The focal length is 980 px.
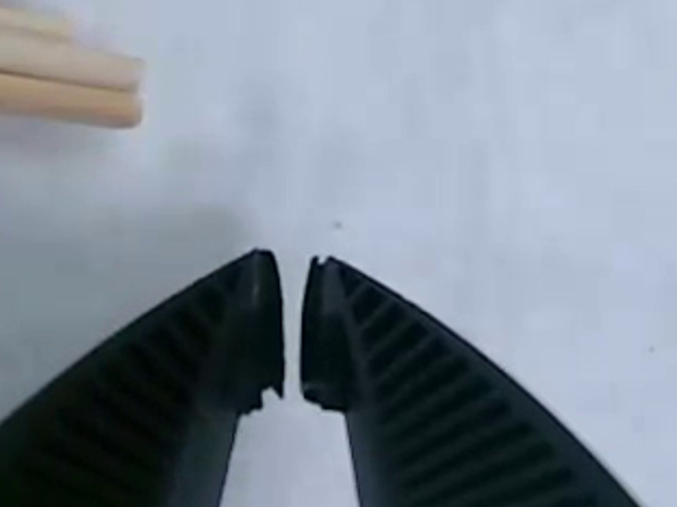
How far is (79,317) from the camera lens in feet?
0.496

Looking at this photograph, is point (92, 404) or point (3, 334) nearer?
point (92, 404)

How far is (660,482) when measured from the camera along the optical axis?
0.180m

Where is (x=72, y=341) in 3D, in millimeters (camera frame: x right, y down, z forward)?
(-41, 13, 152)

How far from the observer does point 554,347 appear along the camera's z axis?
0.573 feet

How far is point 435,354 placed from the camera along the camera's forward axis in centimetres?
11.1

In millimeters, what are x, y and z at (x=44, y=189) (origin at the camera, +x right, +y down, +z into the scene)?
(-45, -10, 151)

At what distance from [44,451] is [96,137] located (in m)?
0.069

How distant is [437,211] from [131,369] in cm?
7.6

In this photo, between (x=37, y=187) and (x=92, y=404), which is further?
(x=37, y=187)

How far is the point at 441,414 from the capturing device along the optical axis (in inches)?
3.98

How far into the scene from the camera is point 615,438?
0.583ft

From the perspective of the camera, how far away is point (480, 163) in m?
0.171

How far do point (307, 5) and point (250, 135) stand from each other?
2.4 cm

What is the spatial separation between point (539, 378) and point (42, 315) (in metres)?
0.084

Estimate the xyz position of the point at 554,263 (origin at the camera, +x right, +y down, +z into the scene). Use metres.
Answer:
(0.039, 0.002, 0.175)

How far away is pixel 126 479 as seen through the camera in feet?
0.306

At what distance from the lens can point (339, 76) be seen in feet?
0.537

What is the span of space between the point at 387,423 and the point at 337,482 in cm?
6.7
